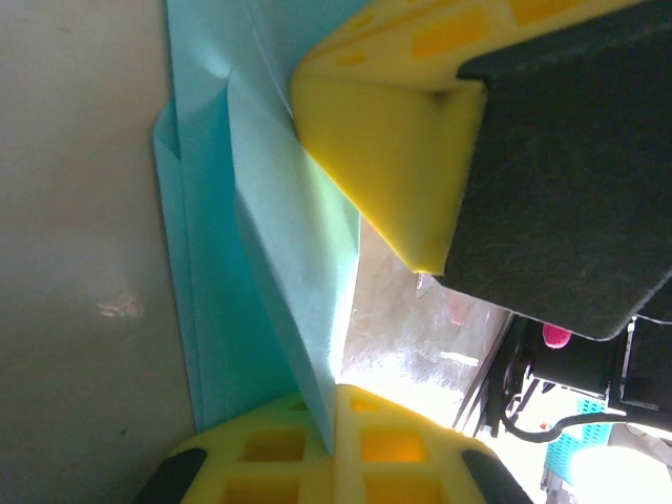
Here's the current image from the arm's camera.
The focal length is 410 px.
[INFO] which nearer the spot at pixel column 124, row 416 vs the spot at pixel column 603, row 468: the spot at pixel column 124, row 416
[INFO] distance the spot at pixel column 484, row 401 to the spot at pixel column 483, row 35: 289 millimeters
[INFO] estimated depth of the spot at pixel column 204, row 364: 72 millimeters
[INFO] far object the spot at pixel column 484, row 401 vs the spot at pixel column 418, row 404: the spot at pixel column 484, row 401
